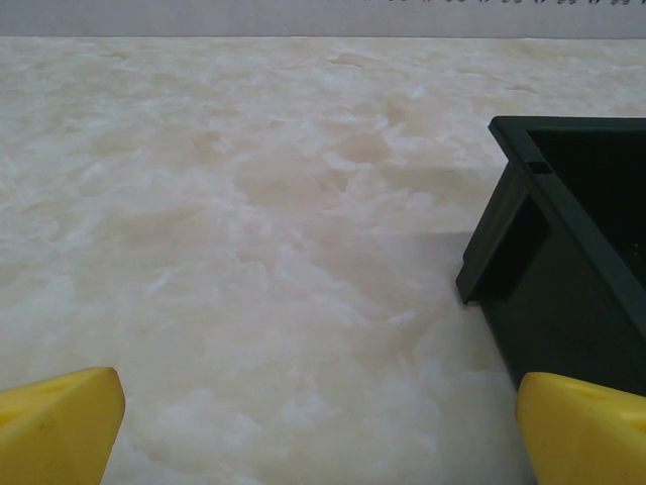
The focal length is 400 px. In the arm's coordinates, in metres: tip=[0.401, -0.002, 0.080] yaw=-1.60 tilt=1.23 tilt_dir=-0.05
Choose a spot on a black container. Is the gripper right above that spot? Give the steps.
Black container: at (565, 253)
Spot straight below the gripper: (306, 472)
Gap right in the image ≈ 0.080 m
Gap up in the image ≈ 0.046 m
Image right, in the arm's axes = (cos(yaw), sin(yaw)) = (cos(-1.60), sin(-1.60)) = (-0.029, -1.000)
Image up, in the arm's axes = (-sin(yaw), cos(yaw)) = (1.000, -0.029)
Move = gap right × image right + gap up × image up = 0.080 × (-0.029, -1.000) + 0.046 × (1.000, -0.029) = (0.044, -0.081) m
Target = tip + move = (0.401, -0.002) + (0.044, -0.081) = (0.445, -0.083) m
Distance to move = √(0.044² + (-0.081)²) = 0.092 m
Lined up (within 0.02 m)? 0.092 ≥ 0.02, so no
